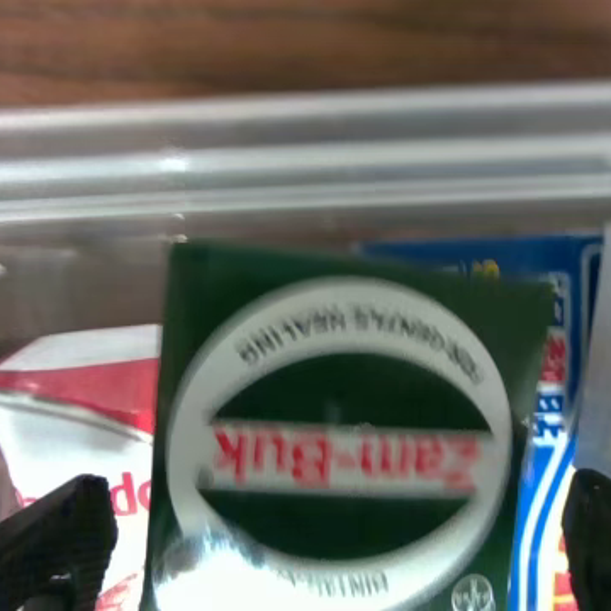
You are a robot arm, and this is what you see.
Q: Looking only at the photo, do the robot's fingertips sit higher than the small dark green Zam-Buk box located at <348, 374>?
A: No.
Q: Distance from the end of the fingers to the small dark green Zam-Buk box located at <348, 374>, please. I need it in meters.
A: 0.028 m.
